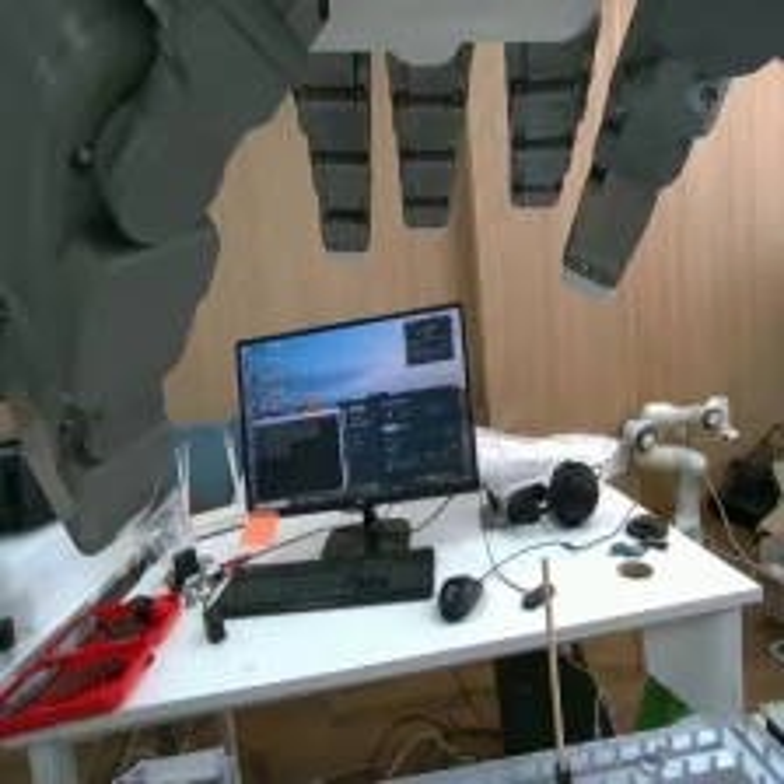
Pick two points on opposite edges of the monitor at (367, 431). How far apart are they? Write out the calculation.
Physical span ~ 54.1 cm
Opposite edges: (242, 443), (472, 422)
Span in pixels = sqrt((472 - 242)**2 + (443 - 422)**2) = 231 px
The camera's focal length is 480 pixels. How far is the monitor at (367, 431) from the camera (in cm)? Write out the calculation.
Distance = focal length * physical span / span in pixels = 480 * 54.1 / 231 = 112.4 cm
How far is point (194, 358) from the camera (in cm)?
277.6
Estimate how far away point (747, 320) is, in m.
2.81
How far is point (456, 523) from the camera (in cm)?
116.6
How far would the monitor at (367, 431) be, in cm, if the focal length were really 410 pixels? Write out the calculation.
Distance = focal length * physical span / span in pixels = 410 * 54.1 / 231 = 96.0 cm
